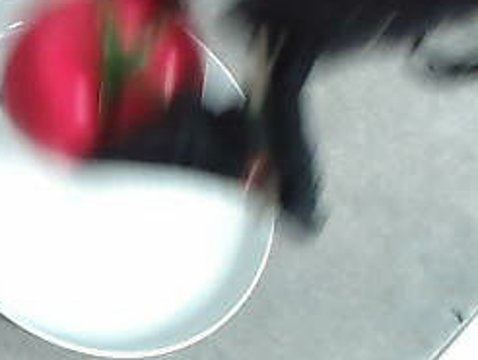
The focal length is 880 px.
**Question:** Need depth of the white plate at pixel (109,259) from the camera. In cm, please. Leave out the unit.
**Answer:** 41.5

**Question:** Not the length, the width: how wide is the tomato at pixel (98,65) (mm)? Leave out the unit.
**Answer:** 71

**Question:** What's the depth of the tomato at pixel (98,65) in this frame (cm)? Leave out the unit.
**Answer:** 29.3

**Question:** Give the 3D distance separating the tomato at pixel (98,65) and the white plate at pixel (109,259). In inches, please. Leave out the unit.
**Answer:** 5.4

